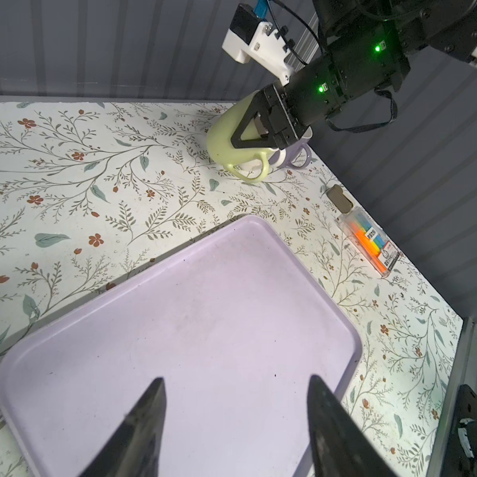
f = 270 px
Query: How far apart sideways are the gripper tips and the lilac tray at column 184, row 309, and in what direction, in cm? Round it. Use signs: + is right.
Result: -6
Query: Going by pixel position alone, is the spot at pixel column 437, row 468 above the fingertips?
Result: No
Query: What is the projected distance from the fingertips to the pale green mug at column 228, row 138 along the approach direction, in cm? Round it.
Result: 35
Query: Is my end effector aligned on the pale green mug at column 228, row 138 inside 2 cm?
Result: No
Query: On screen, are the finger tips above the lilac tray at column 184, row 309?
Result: No
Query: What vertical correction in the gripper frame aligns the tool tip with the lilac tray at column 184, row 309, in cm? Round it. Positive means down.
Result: 13
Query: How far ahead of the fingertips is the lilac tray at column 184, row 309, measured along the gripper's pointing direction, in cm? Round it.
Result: 19
